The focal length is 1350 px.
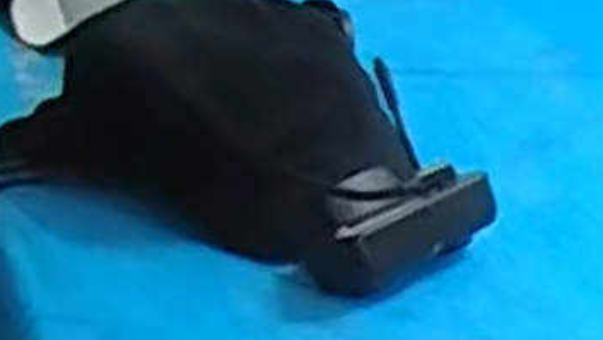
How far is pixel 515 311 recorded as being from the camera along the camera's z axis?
0.675m

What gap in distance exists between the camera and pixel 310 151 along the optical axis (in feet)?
2.387

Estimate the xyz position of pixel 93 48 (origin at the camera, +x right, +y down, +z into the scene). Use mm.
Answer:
(-134, -78, 861)

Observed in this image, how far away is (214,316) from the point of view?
2.213 feet

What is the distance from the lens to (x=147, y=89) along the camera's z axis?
803 mm

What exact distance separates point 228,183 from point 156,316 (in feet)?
0.296

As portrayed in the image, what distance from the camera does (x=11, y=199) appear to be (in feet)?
2.705

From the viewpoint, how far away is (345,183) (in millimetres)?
728

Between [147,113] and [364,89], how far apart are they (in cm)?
14.3

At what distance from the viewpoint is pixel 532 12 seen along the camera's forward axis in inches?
41.26

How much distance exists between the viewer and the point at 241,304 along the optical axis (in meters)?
0.684

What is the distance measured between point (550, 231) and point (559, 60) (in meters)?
0.246

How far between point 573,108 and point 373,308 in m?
0.260

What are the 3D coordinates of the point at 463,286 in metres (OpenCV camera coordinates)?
(0.082, 0.059, 0.694)

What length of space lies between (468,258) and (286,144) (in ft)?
0.374

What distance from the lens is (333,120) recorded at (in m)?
0.729

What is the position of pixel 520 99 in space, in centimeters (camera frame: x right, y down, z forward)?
(14.1, -4.5, 87.9)
